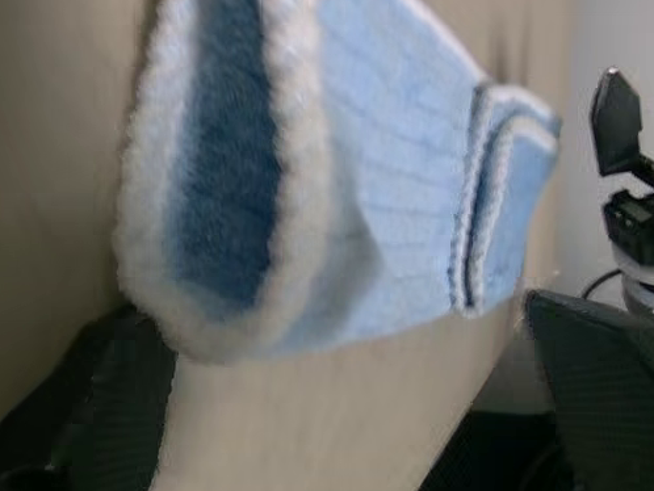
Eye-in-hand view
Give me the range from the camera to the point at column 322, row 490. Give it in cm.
Around 15.8 cm.

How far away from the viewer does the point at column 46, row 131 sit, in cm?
Roughly 7.0 cm from the viewpoint.

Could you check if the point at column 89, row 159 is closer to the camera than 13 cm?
Yes.

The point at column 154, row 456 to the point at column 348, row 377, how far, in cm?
I'd say 9.5 cm.

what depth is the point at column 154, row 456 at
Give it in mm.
Close to 78 mm.

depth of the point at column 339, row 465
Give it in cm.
Roughly 16.8 cm from the viewpoint.

